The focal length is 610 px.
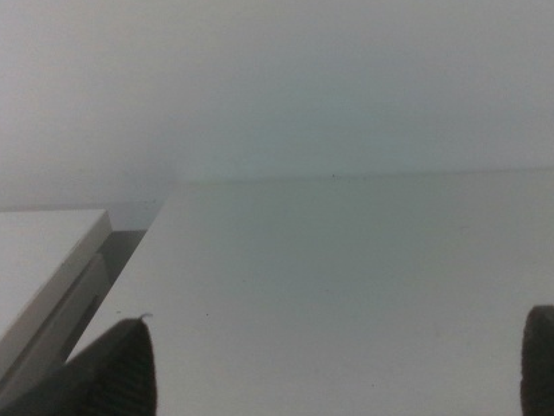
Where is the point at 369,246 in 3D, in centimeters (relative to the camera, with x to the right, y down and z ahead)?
(7.9, 3.3, 51.5)

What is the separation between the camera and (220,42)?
0.591 metres

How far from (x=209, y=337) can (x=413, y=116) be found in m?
0.314

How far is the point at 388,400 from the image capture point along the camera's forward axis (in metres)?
0.357

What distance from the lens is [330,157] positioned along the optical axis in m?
0.636

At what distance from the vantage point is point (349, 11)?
1.846 ft

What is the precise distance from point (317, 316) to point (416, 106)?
0.873 feet

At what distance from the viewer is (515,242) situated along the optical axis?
19.62 inches

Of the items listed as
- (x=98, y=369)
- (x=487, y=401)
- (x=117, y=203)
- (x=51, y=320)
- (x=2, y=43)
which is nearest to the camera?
(x=98, y=369)

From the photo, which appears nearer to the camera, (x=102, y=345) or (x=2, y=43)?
(x=102, y=345)

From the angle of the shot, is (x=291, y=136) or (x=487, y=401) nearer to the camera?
(x=487, y=401)

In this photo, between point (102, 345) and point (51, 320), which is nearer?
point (102, 345)

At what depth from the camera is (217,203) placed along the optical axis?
62.6cm

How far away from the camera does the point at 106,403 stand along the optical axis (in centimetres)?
10.0

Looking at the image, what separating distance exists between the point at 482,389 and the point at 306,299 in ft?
0.476

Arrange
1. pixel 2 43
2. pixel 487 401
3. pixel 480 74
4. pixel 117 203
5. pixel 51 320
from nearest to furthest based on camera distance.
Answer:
pixel 487 401
pixel 51 320
pixel 480 74
pixel 2 43
pixel 117 203

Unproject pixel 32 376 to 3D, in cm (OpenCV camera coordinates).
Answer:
(-17.9, 12.4, 46.5)

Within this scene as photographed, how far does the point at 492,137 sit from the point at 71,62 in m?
0.428

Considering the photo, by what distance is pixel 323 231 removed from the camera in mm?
547

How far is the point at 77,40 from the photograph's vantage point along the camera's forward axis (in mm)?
606

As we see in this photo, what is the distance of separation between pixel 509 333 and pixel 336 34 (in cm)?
32.0

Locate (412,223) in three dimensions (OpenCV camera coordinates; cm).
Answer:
(12.3, 1.4, 54.4)

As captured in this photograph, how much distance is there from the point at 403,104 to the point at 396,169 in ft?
0.238
